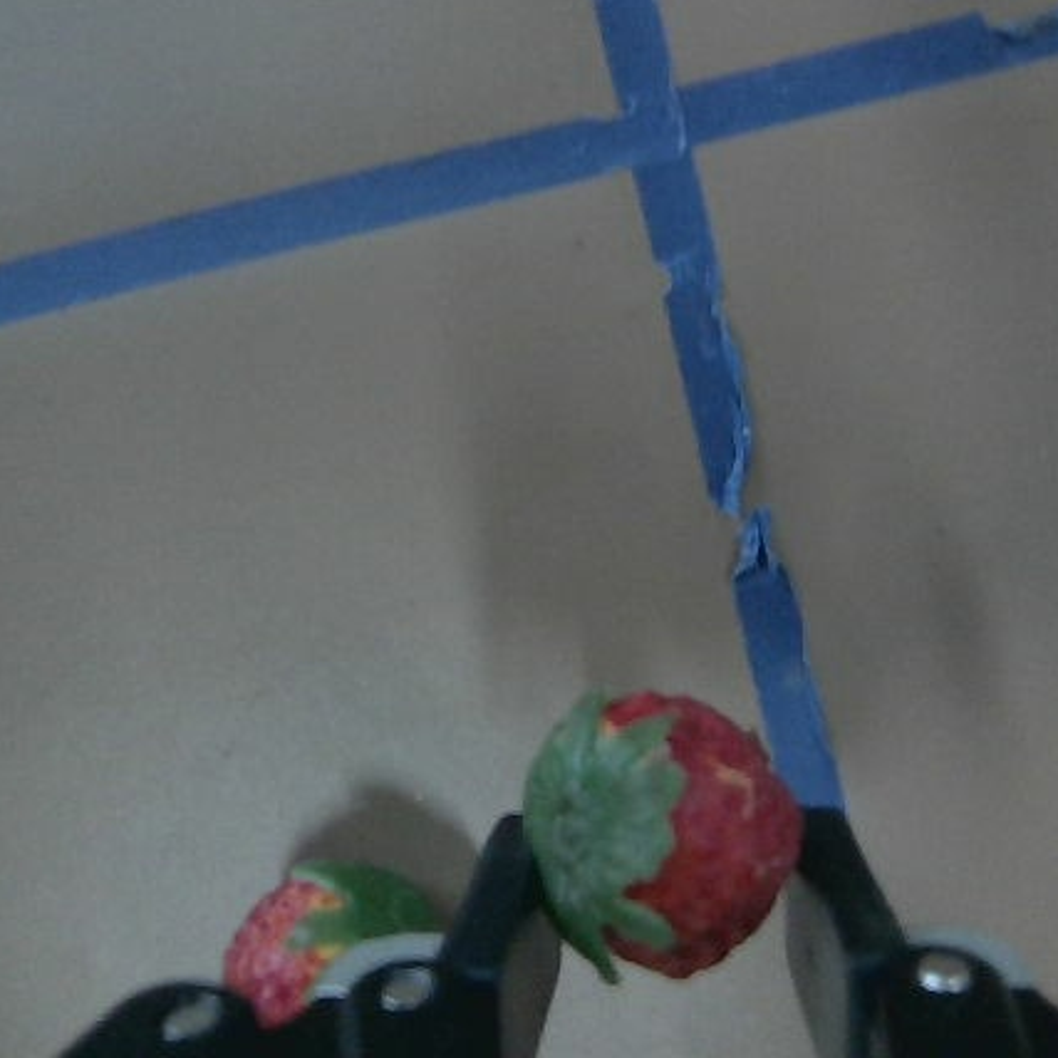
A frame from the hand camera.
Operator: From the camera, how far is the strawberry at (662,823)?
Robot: 119 millimeters
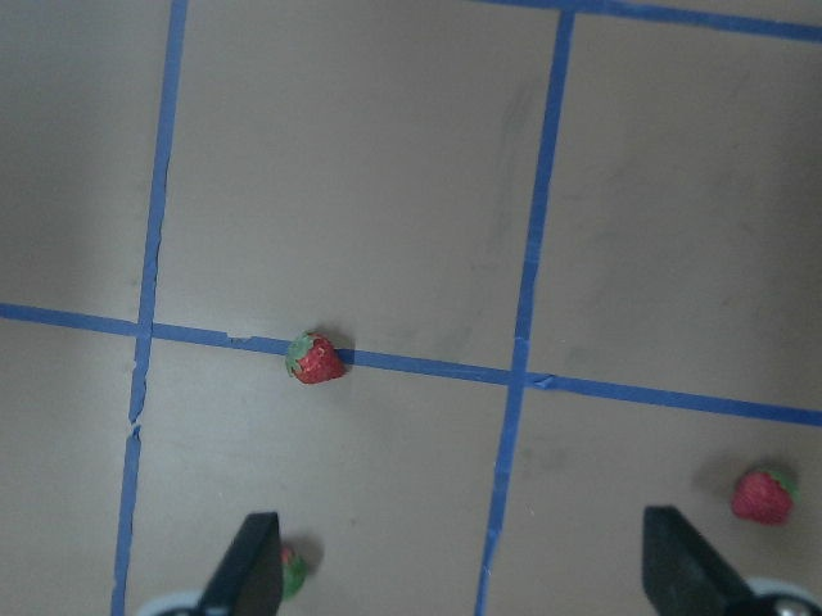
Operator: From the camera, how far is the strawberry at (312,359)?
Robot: 358 millimeters
